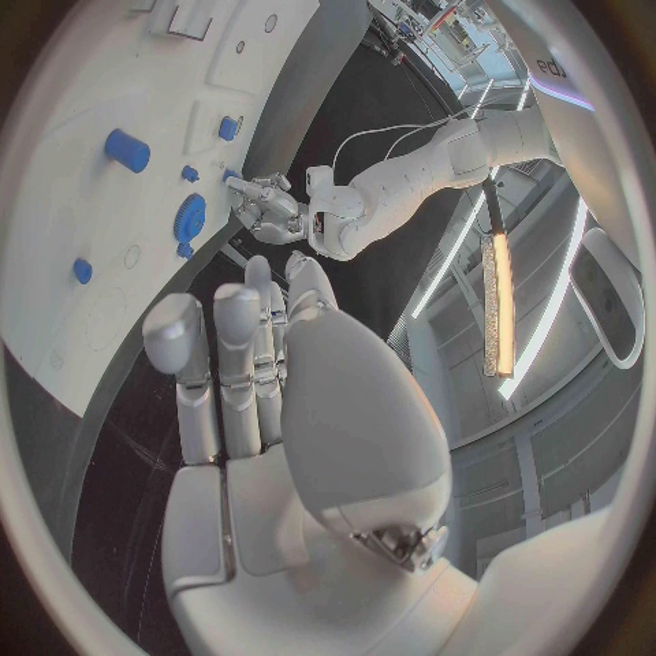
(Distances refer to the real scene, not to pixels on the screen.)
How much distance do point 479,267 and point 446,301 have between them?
754 millimetres

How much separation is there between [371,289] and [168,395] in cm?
130.4

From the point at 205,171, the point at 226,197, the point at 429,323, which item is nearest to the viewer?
the point at 205,171

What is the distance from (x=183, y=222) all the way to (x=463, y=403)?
11.466ft

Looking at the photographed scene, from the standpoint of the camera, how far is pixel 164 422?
57.2cm

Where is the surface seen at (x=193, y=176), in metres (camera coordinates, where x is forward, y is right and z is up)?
(0.161, -0.154, 0.146)

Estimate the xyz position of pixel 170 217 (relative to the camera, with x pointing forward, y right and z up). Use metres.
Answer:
(0.176, -0.198, 0.115)

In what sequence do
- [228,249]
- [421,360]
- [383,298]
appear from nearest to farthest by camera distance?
[228,249], [383,298], [421,360]

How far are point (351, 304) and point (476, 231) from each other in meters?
3.128

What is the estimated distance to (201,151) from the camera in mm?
155

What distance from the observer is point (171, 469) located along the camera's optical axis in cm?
50.0

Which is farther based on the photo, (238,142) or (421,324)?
(421,324)

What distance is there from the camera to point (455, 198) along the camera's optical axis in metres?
1.062

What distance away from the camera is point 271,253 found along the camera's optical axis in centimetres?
100.2

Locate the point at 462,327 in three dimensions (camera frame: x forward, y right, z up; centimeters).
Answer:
(248.1, 229.8, 0.9)

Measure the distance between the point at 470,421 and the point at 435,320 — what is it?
1508mm

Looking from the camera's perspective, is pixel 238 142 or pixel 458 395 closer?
pixel 238 142

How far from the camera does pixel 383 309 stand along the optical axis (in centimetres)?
136.1

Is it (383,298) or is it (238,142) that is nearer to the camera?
(238,142)

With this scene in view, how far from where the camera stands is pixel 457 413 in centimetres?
240.6

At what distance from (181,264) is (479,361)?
3.487m

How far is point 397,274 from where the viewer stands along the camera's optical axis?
4.133 feet

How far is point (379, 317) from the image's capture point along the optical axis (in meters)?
1.386
